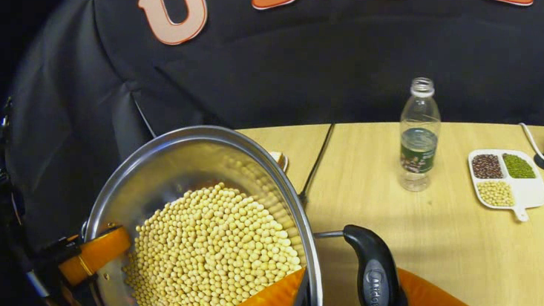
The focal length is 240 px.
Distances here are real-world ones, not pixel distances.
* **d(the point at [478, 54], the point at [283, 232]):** 573 millimeters
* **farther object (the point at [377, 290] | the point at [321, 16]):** the point at [321, 16]
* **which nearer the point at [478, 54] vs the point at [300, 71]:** the point at [478, 54]
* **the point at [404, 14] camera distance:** 361 millimeters
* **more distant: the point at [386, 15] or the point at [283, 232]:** the point at [386, 15]
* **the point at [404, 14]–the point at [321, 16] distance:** 180 millimeters
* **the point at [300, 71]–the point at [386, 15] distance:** 272 millimeters
